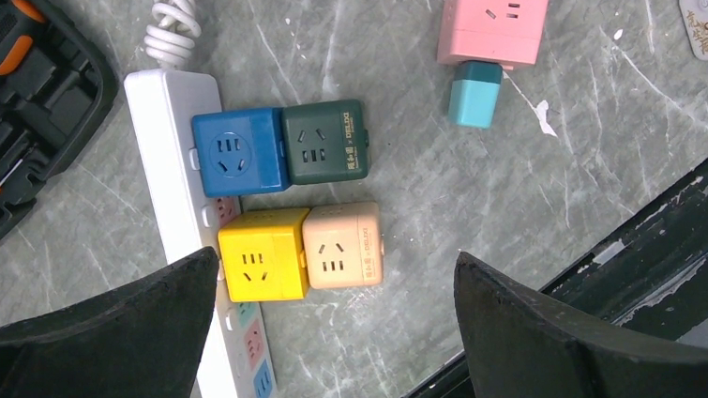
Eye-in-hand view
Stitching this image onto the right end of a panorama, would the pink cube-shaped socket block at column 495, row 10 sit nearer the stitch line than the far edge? no
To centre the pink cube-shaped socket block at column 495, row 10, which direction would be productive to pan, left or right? right
